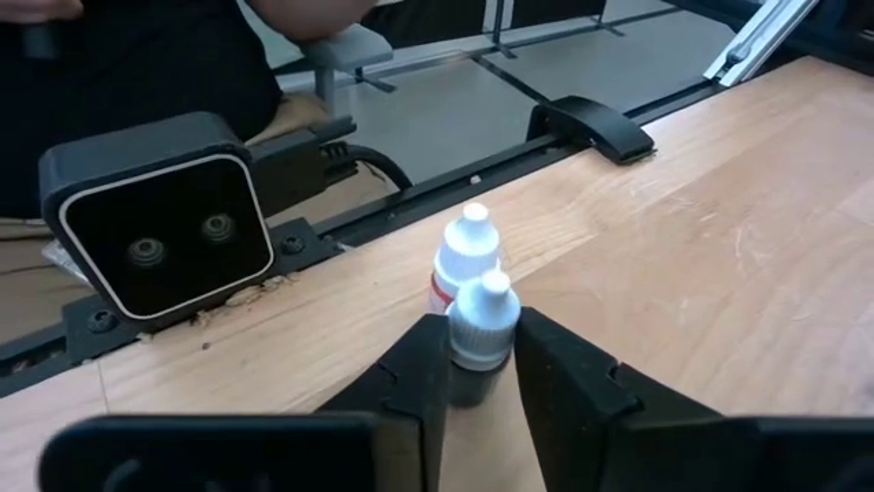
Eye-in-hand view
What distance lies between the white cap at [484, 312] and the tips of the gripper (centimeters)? 1.3 cm
